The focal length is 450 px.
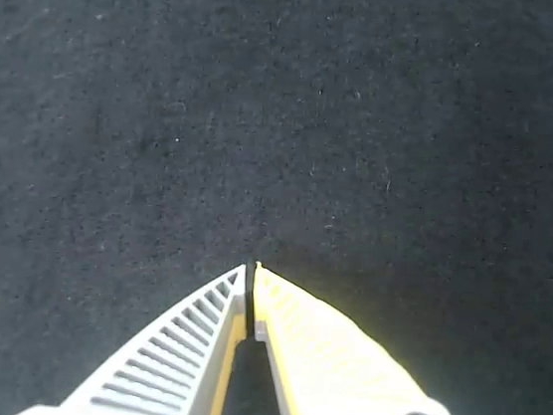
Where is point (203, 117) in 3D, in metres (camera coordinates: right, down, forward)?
(-0.024, -0.030, 0.150)

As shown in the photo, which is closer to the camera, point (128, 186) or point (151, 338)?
point (151, 338)

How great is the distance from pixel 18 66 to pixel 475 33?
0.157 metres

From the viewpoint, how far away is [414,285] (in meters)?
0.144

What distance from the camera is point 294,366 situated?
88 millimetres

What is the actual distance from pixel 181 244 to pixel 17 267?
5.1cm

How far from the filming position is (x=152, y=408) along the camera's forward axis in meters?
0.079

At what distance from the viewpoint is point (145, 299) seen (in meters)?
0.140

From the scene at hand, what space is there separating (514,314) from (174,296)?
0.107 meters

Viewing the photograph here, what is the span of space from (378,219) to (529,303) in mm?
54

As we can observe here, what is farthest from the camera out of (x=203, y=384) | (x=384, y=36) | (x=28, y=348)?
(x=384, y=36)

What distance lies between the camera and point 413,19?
0.523 ft

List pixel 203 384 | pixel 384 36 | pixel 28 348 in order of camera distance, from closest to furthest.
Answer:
pixel 203 384, pixel 28 348, pixel 384 36

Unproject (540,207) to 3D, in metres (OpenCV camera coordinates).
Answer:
(0.087, 0.000, 0.150)

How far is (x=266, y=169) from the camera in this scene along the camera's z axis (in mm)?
148

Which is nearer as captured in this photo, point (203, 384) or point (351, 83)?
point (203, 384)

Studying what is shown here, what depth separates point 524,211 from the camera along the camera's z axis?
5.90 inches

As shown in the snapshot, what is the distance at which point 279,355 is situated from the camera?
3.73 inches

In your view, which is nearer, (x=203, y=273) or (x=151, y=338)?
(x=151, y=338)

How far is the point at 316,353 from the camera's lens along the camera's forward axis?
0.092 meters

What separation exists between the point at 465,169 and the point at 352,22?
2.50 inches

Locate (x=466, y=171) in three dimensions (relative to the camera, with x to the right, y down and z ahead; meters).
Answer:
(0.063, -0.012, 0.151)
